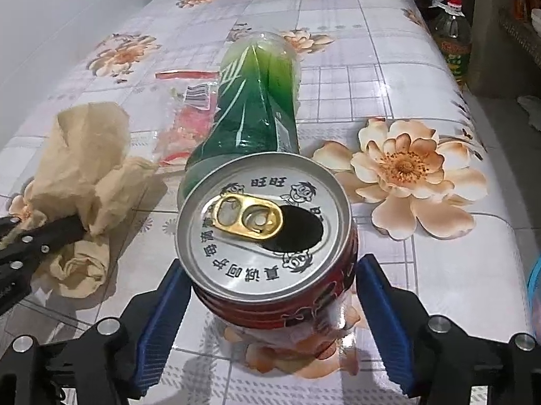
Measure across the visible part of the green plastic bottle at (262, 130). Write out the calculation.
Physical size ≈ 5.4 cm
Edges: (214, 114), (298, 143)
Apparent size = √((298 − 214)² + (143 − 114)²) = 89 px
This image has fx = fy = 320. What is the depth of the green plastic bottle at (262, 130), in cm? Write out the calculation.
Depth = focal length × physical size / apparent size = 320 × 5.4 / 89 = 19.4 cm
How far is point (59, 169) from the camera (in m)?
0.161
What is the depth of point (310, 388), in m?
0.136
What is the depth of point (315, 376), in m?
0.139
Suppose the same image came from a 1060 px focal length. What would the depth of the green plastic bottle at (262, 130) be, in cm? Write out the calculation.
Depth = focal length × physical size / apparent size = 1060 × 5.4 / 89 = 64.3 cm
